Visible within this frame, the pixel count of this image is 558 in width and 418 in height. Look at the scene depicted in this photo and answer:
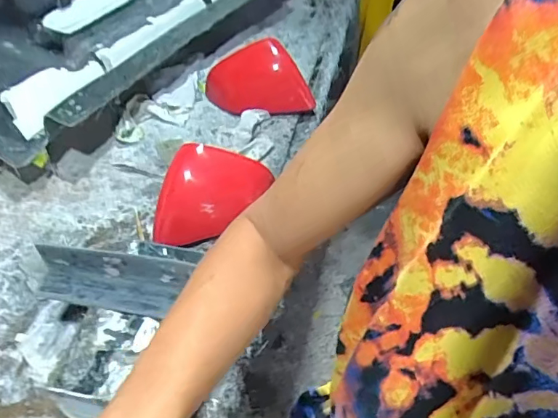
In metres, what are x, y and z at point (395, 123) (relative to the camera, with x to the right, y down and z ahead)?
(0.067, -0.049, 0.281)

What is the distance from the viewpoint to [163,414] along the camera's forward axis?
0.28 meters

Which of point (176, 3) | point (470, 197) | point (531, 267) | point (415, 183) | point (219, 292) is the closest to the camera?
point (531, 267)

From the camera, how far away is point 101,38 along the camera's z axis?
3.564 feet

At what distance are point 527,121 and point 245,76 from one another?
0.90 meters

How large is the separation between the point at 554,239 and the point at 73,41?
1.10m

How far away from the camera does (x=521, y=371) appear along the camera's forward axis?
0.22 m

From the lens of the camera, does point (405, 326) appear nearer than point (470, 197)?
No

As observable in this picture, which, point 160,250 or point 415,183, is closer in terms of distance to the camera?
point 415,183

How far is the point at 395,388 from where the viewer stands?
1.016ft

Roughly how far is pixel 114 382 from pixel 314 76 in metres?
0.83

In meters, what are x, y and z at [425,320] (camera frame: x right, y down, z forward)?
(0.087, 0.066, 0.283)

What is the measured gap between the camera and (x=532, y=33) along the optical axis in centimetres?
22.2

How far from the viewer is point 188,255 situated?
70.3 centimetres

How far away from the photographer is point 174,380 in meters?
0.30

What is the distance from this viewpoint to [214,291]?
350 millimetres

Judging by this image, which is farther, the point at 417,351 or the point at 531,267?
the point at 417,351

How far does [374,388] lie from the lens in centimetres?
33.4

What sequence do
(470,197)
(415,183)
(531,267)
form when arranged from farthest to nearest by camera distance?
(415,183) > (470,197) > (531,267)

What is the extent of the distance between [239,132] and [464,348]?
0.80m

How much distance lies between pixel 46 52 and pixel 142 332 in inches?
27.41

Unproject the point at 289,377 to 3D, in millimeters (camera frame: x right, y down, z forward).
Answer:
(31, 502, 1414)

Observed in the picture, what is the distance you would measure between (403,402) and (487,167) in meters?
0.16
